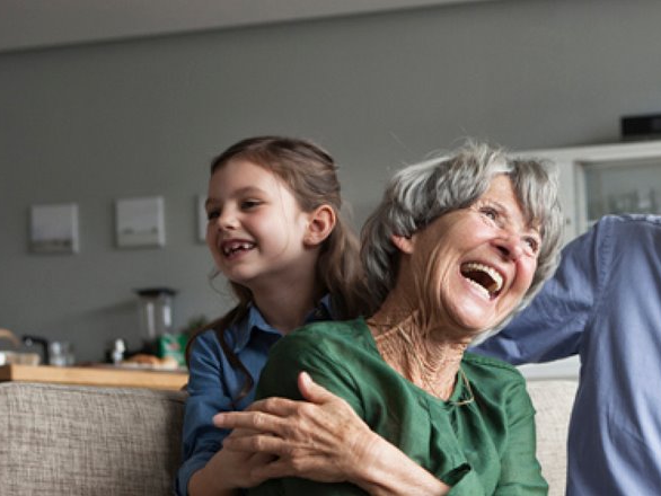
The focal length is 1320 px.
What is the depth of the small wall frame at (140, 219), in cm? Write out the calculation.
Endpoints: (140, 197), (140, 248)
True size ≈ 29.7 cm
Size in the image = 248 - 197 = 51 px
Distance from the camera = focal length × true size / size in the image = 1320 × 29.7 / 51 = 768.7 cm
